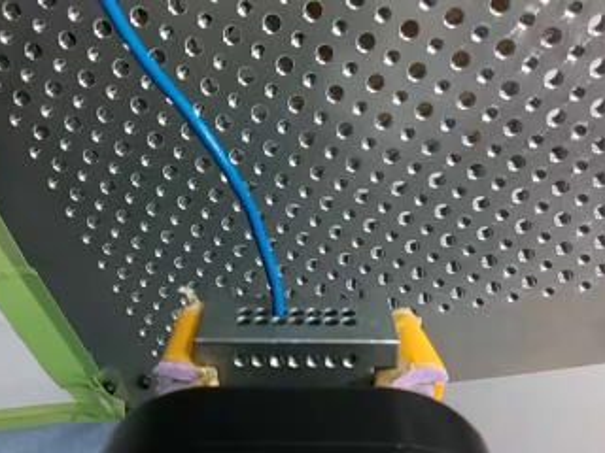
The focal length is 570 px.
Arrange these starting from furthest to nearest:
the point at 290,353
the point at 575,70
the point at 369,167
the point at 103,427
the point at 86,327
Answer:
the point at 103,427, the point at 86,327, the point at 369,167, the point at 575,70, the point at 290,353

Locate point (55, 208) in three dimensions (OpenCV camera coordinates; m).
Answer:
(-0.147, -0.011, 0.337)

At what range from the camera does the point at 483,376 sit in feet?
1.26

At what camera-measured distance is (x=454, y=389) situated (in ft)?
1.32

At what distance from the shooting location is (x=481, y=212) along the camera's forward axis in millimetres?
316

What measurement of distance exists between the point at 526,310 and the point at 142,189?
24.1cm

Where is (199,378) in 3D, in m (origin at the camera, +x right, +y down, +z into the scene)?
(-0.020, 0.030, 0.111)

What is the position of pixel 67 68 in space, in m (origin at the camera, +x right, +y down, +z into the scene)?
(-0.119, -0.080, 0.289)

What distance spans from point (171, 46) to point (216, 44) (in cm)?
2.3

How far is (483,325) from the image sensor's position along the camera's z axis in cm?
36.0

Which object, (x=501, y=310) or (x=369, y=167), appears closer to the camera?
(x=369, y=167)

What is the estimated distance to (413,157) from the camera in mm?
301

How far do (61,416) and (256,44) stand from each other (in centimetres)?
35.2

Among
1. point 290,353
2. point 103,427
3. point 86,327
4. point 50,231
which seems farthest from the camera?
point 103,427

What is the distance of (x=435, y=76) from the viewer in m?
0.28

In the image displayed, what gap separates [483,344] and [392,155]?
0.485ft

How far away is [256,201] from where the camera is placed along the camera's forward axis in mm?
322

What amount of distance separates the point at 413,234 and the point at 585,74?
116mm

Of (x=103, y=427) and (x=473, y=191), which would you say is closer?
(x=473, y=191)

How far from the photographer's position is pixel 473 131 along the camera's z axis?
0.29 m

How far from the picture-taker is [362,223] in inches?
12.82

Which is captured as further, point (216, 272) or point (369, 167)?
point (216, 272)

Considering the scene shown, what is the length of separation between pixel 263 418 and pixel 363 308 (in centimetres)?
4.9
